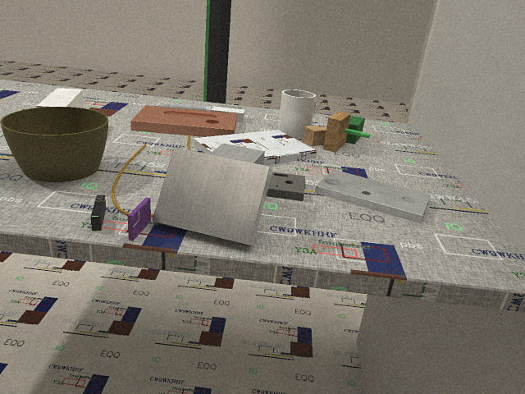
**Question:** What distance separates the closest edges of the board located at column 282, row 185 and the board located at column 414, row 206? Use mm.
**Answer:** 18

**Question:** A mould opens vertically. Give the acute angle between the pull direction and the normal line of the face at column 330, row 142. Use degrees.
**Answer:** 90

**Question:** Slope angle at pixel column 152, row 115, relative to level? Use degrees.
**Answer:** 0

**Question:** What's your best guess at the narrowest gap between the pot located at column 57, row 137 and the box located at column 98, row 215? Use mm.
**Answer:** 94

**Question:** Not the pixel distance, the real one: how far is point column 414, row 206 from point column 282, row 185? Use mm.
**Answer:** 207

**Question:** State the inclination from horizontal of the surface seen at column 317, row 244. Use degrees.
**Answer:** 0

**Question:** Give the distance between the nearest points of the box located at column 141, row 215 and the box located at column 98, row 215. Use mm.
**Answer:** 42

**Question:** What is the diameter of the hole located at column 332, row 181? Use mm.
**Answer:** 26

